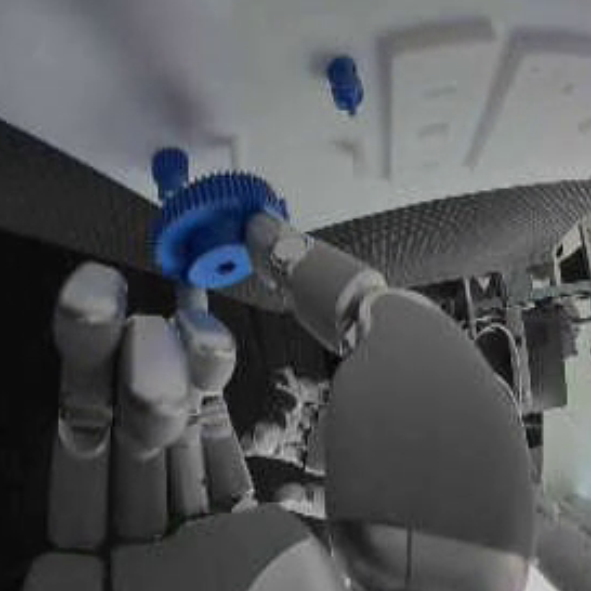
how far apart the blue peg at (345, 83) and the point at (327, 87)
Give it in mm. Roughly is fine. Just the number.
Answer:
20
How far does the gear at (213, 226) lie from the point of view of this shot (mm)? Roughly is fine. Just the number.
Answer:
115
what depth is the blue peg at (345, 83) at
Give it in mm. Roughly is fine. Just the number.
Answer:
115
